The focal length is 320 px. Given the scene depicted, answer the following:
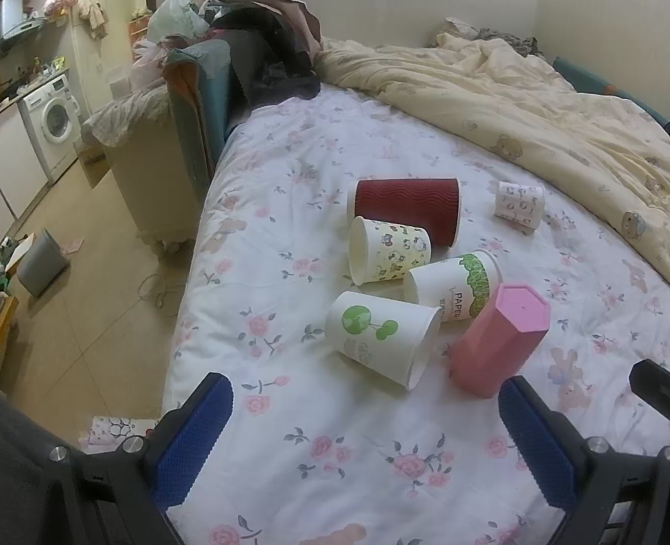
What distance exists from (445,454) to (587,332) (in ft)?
0.79

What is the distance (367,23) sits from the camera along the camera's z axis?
3.801 ft

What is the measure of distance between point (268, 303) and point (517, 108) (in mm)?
670

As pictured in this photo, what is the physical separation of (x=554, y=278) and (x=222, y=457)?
426 mm

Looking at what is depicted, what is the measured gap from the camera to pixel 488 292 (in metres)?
0.27

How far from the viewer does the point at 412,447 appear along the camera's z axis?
8.46 inches

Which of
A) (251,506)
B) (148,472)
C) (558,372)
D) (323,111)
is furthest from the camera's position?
(323,111)

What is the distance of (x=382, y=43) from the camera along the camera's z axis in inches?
48.40

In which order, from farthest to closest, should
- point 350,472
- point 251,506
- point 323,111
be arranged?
point 323,111, point 350,472, point 251,506

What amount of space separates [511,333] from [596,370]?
0.18 m

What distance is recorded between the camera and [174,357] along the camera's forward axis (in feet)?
0.86

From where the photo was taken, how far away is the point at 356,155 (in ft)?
1.73

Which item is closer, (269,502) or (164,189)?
(269,502)

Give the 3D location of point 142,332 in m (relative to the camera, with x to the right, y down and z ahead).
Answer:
(-0.623, 0.183, 0.863)

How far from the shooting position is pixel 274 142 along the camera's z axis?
1.747 feet

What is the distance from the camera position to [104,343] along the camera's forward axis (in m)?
0.84

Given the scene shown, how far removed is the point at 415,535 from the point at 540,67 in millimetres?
1514

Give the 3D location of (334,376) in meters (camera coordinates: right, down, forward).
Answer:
(-0.001, 0.088, 0.258)

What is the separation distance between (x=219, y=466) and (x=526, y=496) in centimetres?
23.6

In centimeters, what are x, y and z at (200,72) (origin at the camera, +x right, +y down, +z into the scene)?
(-23.1, -33.1, 41.3)

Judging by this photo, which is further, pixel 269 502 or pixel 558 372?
pixel 558 372

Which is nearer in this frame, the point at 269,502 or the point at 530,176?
the point at 269,502

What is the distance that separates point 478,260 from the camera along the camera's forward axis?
0.901 feet
